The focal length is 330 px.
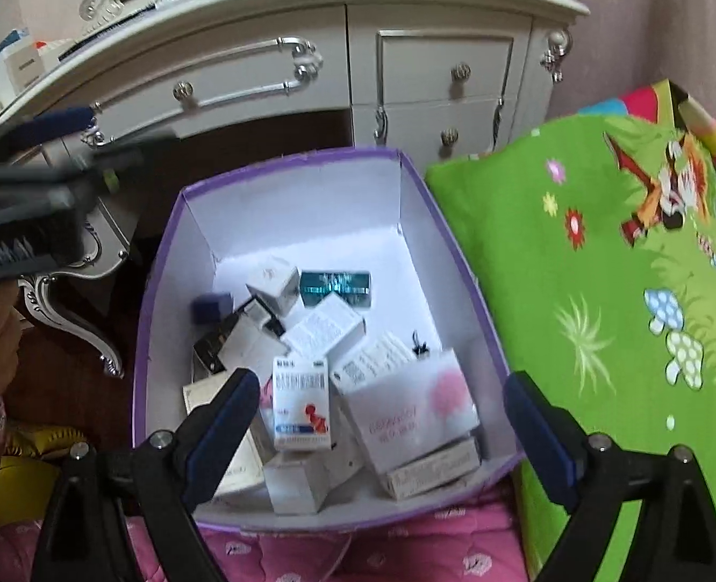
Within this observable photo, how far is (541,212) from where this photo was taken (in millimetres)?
221

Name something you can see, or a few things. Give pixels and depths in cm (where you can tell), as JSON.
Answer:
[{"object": "pink flower", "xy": [413, 415], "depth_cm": 22.8}, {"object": "green cartoon mat", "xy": [646, 294], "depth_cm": 20.1}, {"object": "white dresser", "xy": [281, 68], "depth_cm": 34.9}, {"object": "pink quilt", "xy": [378, 579]}, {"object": "purple-rimmed white box", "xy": [434, 208], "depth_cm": 25.9}]

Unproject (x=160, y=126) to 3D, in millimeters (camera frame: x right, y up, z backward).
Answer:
(-290, 233, -372)

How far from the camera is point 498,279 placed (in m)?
0.21

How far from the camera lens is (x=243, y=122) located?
473 millimetres

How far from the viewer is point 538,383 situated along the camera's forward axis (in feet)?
0.57

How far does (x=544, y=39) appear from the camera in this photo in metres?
0.33

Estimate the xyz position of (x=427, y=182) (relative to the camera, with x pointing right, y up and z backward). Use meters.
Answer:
(0.065, 0.102, -0.296)

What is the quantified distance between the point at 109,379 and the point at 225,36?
3.254 ft

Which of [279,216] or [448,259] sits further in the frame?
[279,216]

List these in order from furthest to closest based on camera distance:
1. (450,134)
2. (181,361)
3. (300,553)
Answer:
1. (450,134)
2. (181,361)
3. (300,553)

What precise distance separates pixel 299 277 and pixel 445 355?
17.0 centimetres

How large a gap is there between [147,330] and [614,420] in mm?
339

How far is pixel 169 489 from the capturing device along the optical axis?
0.178ft

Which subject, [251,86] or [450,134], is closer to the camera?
[251,86]

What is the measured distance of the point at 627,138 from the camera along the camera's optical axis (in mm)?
225

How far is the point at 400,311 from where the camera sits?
0.34 metres

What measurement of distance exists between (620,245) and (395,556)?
1.041ft
